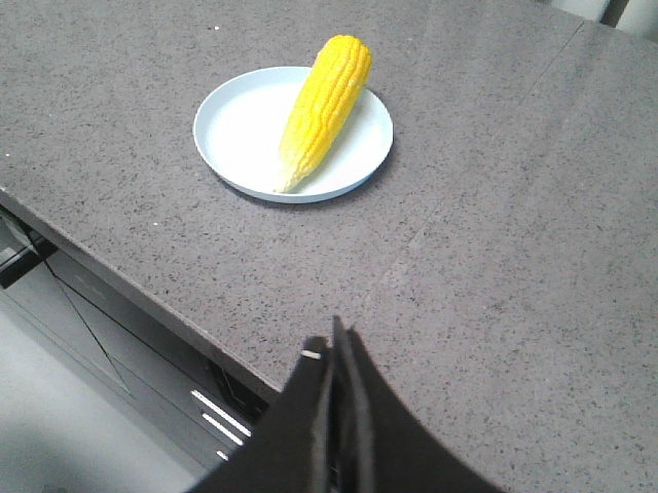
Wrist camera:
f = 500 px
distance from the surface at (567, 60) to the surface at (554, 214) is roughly 259 mm
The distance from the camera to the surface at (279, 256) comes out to 400 mm.
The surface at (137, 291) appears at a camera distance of 381 mm.
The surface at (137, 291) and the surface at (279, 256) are 109 mm apart.
